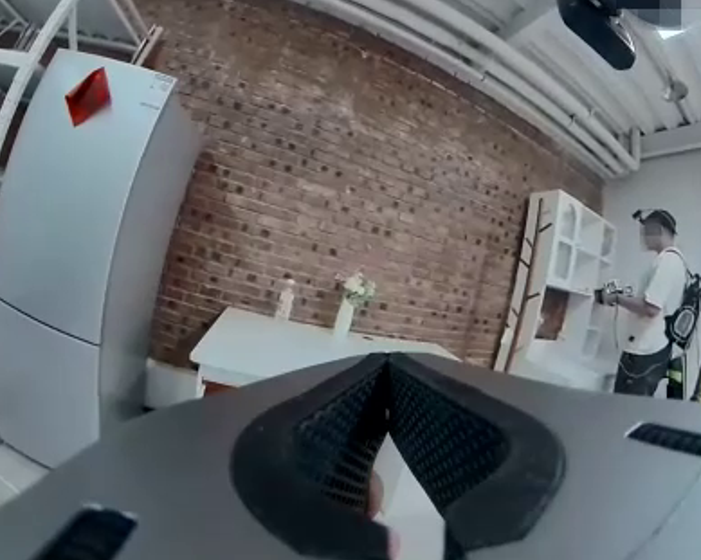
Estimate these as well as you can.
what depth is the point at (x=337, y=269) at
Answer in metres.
1.447 metres.

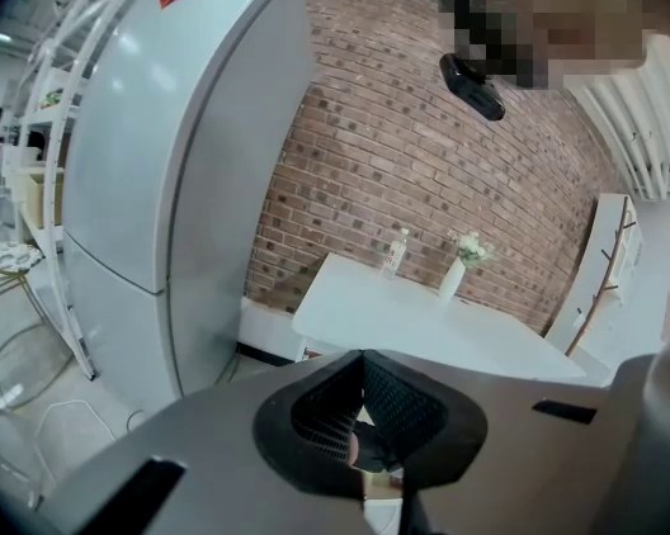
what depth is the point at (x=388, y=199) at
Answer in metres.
0.796 metres.

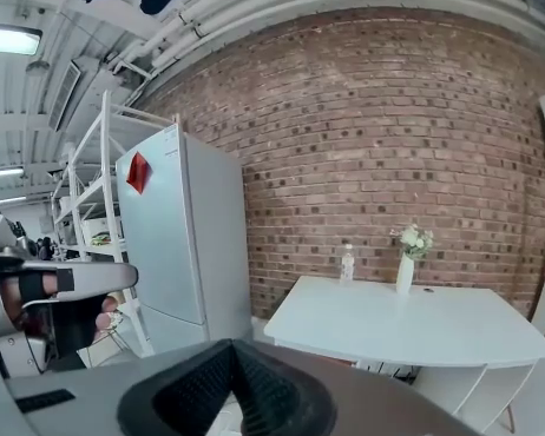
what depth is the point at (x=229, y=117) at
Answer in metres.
1.166 metres.

